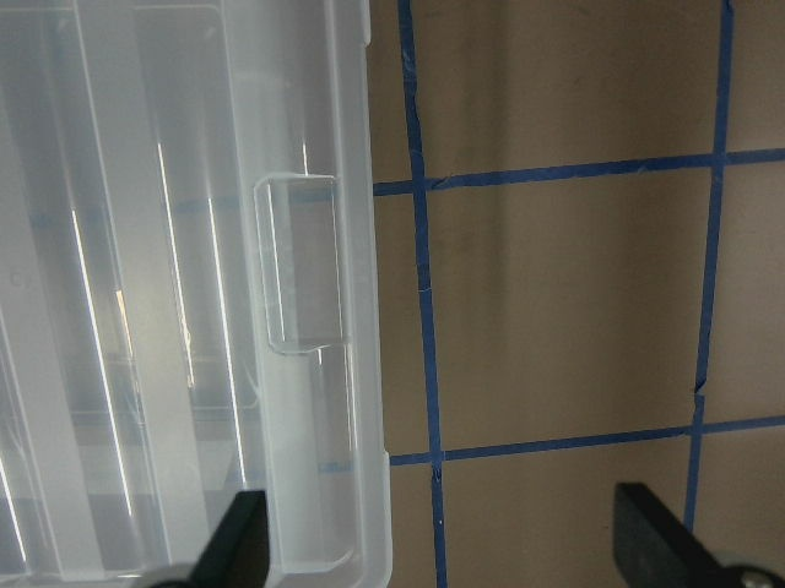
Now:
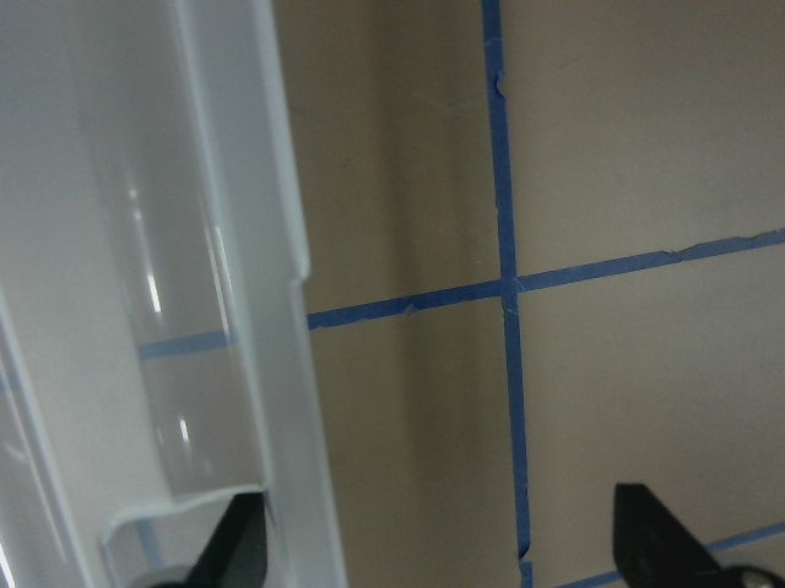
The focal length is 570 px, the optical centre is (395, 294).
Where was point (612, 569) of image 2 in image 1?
[769, 415]
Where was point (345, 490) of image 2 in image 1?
[572, 309]
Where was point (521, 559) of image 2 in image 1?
[697, 392]
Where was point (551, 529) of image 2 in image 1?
[724, 370]
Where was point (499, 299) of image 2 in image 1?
[710, 169]
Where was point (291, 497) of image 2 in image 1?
[533, 308]
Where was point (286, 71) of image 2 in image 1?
out of view
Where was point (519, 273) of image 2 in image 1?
[727, 150]
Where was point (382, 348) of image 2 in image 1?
[617, 198]
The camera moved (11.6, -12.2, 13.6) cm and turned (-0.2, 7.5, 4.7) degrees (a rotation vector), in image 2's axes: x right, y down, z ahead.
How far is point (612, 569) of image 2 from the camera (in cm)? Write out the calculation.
Match in image 1: (769, 415)
Lens distortion: small
With the camera's turn undone = (769, 415) rotated by (0.2, -7.5, -4.7) degrees = (678, 378)
Shift in y = 378 − 569 = -191 px
Pixels from centre = 378 − 294 = 84 px
Depth = (focal length × move down − pixels from centre × move ahead) / shift = (570 × (-12.2) − 84 × 13.6) / (-191) = (-6954 − 1142.4) / (-191) = -8096.4 / (-191) = 42.4 cm
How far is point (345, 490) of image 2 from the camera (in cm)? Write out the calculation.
Match in image 1: (572, 309)
Lens distortion: small
With the camera's turn undone = (572, 309) rotated by (0.2, -7.5, -4.7) degrees = (494, 295)
Shift in y = 295 − 490 = -195 px
Pixels from centre = 295 − 294 = 1 px
Depth = (focal length × move down − pixels from centre × move ahead) / shift = (570 × (-12.2) − 1 × 13.6) / (-195) = (-6954 − 13.6) / (-195) = -6967.6 / (-195) = 35.7 cm
